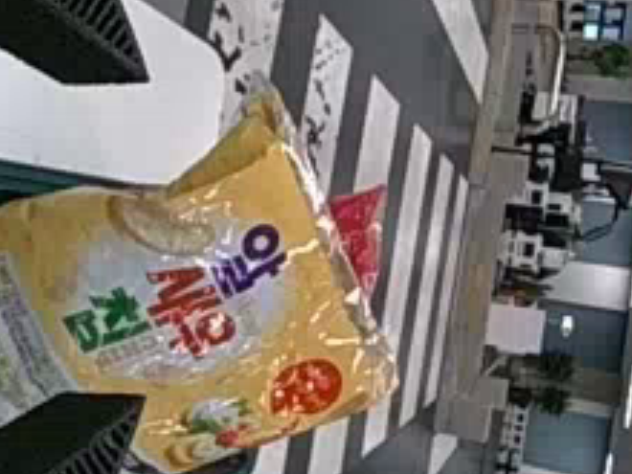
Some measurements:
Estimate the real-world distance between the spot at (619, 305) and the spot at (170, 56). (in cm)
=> about 1423.5 cm
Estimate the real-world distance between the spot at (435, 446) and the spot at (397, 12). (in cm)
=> about 493.5 cm
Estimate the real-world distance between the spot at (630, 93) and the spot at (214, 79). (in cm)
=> about 1418.0 cm
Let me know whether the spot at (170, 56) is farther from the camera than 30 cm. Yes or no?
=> yes
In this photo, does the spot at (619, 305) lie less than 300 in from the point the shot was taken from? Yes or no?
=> no
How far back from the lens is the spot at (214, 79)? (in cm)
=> about 63.2 cm
